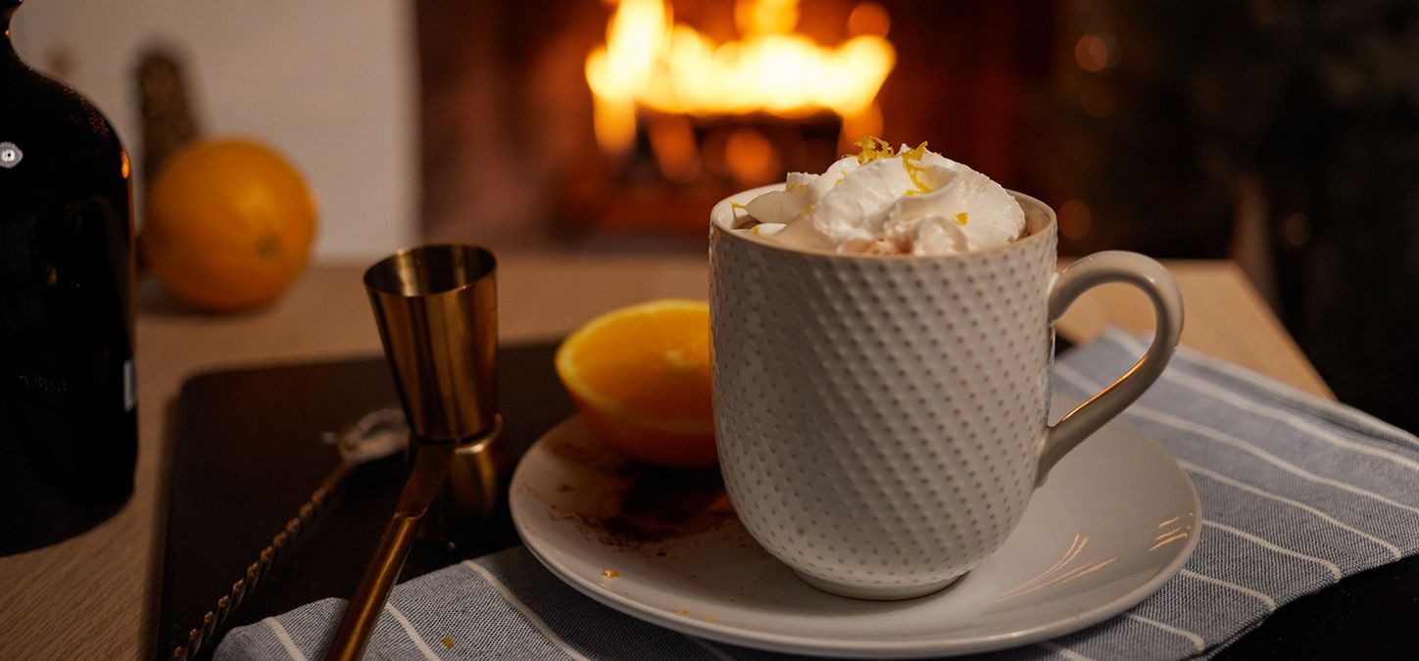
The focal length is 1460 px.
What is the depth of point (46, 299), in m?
0.42
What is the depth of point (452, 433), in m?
0.45
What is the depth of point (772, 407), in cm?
35.5
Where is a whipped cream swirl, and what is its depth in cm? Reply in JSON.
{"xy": [887, 206], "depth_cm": 35.3}
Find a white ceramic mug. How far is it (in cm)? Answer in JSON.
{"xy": [902, 395], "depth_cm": 34.4}
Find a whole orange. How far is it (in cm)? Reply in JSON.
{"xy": [228, 224], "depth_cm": 61.6}
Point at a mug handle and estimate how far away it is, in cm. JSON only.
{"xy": [1140, 369], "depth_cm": 36.2}
